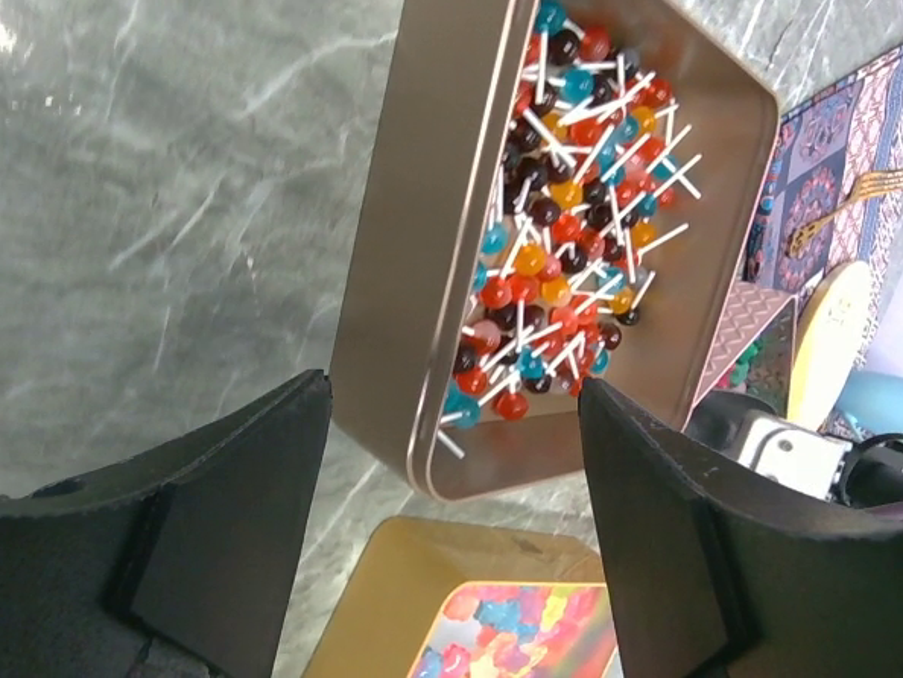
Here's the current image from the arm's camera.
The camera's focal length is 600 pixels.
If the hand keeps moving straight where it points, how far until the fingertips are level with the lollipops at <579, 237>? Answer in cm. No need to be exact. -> 13 cm more.
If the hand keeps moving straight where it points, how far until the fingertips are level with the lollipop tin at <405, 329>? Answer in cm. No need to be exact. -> 4 cm more.
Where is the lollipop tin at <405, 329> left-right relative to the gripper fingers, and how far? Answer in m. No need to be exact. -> Roughly 0.02 m to the left for the lollipop tin at <405, 329>.
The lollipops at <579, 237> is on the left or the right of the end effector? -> Right, no doubt.
